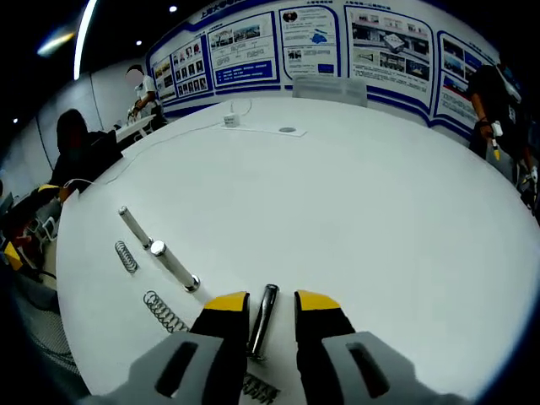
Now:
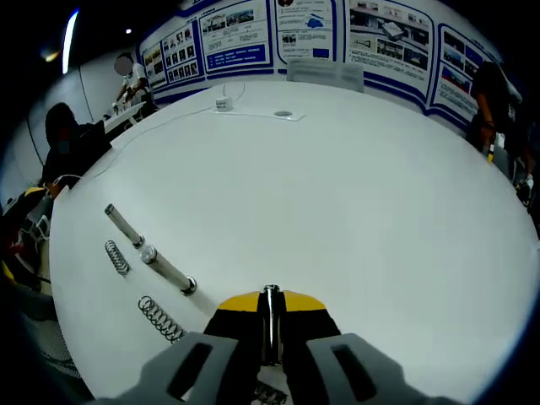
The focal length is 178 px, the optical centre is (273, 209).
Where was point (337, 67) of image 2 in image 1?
[342, 82]
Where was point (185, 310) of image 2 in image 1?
[187, 305]
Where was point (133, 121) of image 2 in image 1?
[143, 132]
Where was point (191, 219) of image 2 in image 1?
[198, 225]
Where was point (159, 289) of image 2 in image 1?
[165, 286]
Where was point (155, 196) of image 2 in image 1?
[165, 203]
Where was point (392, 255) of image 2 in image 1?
[387, 259]
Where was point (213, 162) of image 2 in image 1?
[221, 174]
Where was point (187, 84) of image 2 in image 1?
[196, 99]
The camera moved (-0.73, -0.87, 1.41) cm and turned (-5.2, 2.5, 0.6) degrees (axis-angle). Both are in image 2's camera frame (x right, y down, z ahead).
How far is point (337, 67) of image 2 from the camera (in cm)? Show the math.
In image 1: (342, 82)
Lens distortion: too large to triangulate
Estimated depth ≈ 68.0 cm
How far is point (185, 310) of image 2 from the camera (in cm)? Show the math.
In image 1: (187, 305)
Lens distortion: too large to triangulate
Estimated depth ≈ 11.2 cm
